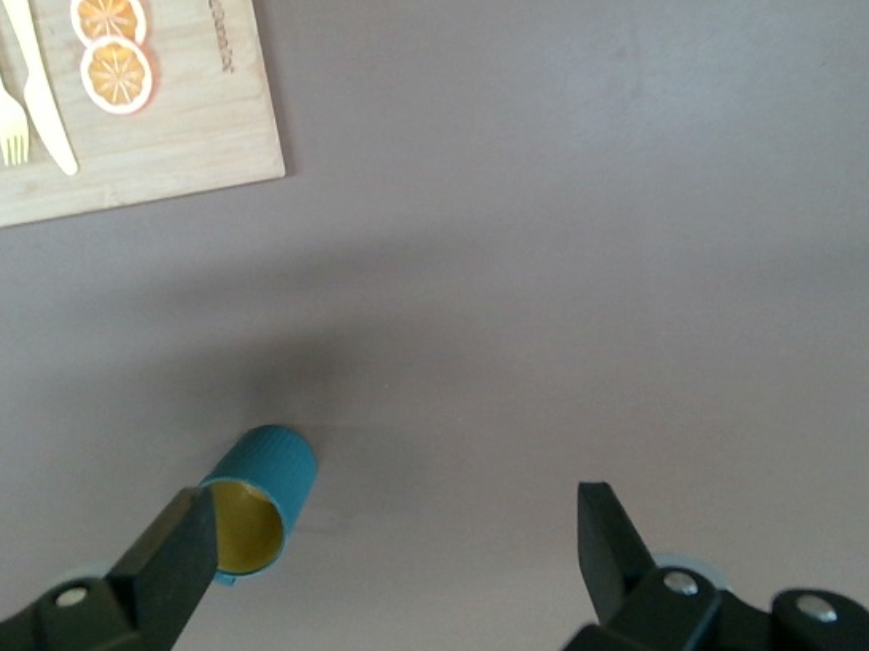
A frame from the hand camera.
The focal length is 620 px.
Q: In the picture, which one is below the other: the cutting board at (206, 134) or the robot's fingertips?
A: the robot's fingertips
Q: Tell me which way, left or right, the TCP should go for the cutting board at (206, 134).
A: left
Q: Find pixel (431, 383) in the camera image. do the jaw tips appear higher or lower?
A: lower
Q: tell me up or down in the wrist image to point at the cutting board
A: up
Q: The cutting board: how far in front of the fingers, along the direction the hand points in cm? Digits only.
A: 33.5
